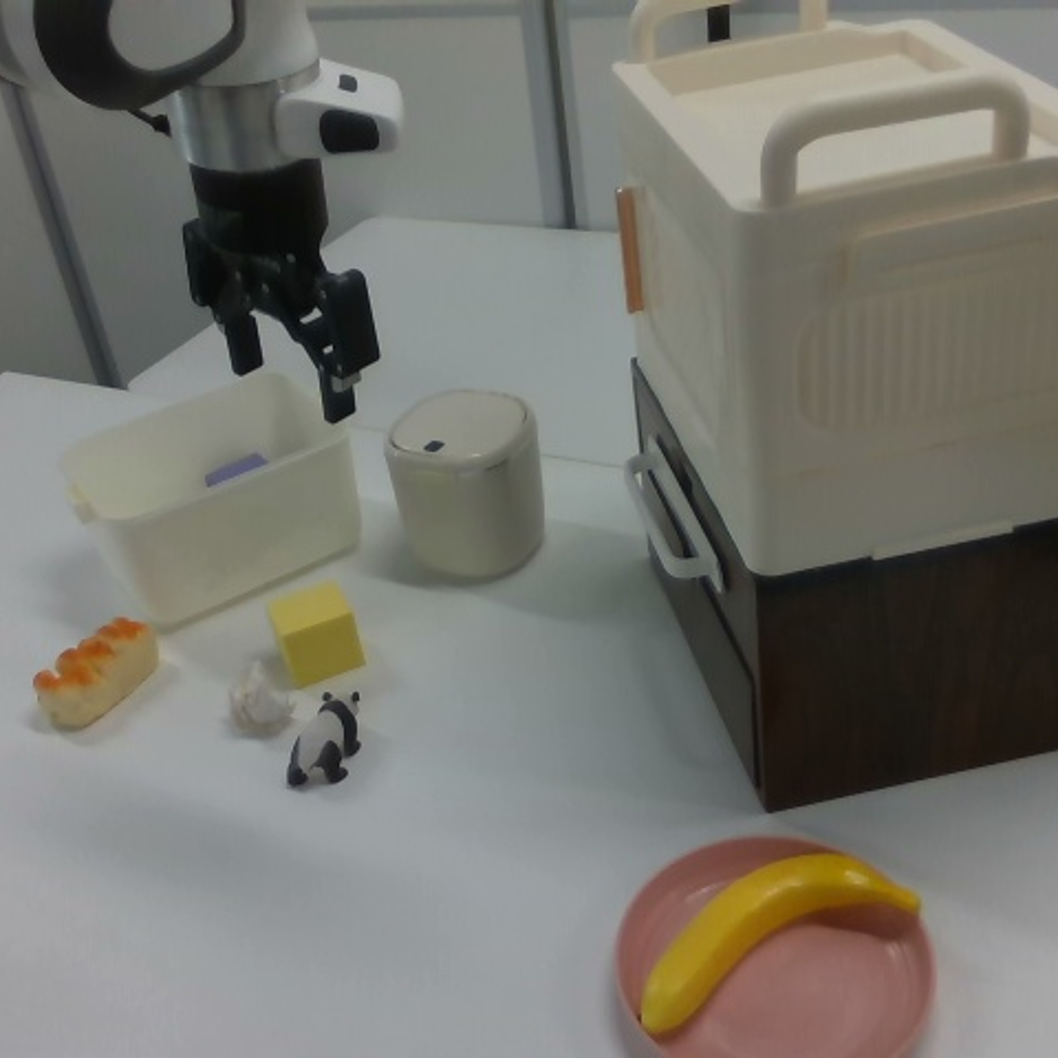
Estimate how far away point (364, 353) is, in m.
0.809
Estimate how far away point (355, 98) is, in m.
0.739
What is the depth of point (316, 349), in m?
0.812
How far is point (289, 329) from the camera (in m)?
0.812
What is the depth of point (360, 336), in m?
0.808
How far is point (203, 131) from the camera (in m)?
0.728
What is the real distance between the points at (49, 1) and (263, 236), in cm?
18.9
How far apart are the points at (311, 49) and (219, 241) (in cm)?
12.2
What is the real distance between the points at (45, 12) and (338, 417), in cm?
30.5
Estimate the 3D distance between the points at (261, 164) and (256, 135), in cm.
1.6
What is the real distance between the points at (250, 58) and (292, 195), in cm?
8.3
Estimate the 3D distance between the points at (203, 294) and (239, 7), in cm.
23.6
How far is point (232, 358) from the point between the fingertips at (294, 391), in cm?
4.9
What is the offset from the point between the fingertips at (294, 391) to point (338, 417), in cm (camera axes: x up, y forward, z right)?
-2.0, -3.1, 3.3
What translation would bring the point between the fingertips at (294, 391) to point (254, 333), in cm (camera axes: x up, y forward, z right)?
4.0, 1.3, -2.9
